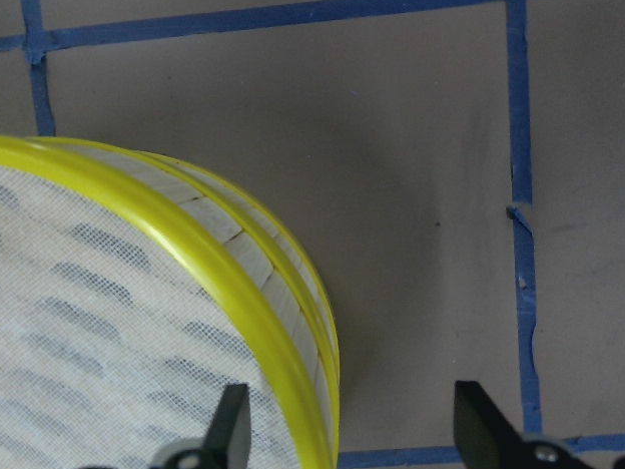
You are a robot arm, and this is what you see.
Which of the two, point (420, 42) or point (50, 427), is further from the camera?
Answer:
point (420, 42)
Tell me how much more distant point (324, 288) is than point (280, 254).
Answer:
2.8 in
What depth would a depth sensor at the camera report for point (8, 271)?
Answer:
6.3 in
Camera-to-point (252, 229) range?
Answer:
6.3 in
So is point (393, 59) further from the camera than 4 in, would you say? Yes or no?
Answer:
yes
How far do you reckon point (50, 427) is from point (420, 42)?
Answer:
9.0 in
